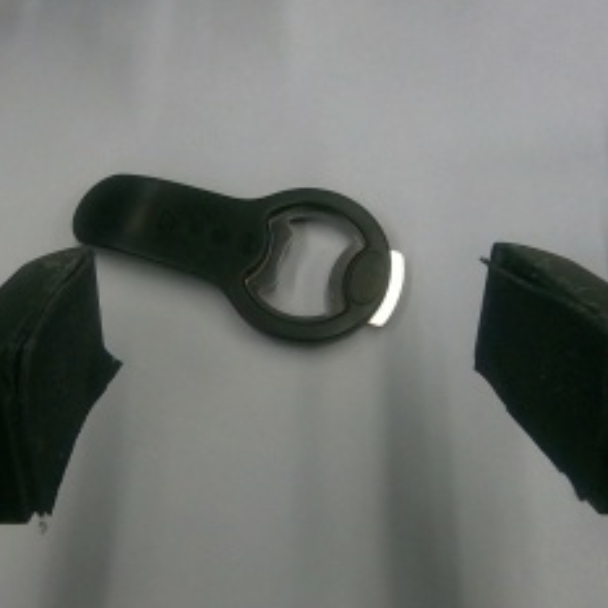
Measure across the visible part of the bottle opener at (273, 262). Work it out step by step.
True size ≈ 7.8 cm
Edge pixels: (113, 251), (386, 271)
Size in pixels = √((386 - 113)² + (271 - 251)²) = 274 px
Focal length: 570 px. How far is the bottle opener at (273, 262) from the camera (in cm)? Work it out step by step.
Distance from the camera = focal length × true size / size in pixels = 570 × 7.8 / 274 = 16.2 cm
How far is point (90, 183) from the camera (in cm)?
18.8
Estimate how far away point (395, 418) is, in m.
0.143
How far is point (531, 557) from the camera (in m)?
0.126
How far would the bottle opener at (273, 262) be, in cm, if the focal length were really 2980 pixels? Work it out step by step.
Distance from the camera = focal length × true size / size in pixels = 2980 × 7.8 / 274 = 84.8 cm
